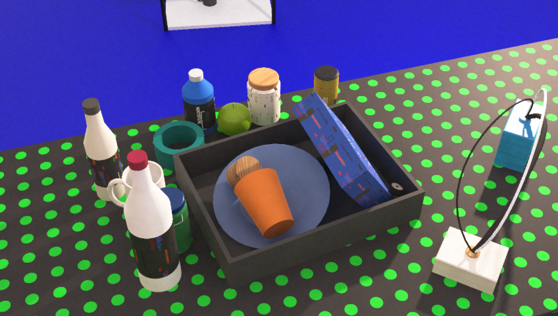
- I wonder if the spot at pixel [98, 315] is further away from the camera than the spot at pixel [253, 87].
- No.
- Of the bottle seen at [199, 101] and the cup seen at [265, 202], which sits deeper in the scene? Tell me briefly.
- The bottle lies farther out.
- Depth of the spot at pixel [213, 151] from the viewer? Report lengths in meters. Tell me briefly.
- That's 1.43 m.
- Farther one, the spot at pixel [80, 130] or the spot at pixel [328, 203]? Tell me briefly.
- The spot at pixel [80, 130] lies farther out.
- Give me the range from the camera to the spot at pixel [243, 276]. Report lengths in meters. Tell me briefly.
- 1.24 m or so.
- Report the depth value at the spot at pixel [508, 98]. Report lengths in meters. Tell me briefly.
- 1.64 m, roughly.
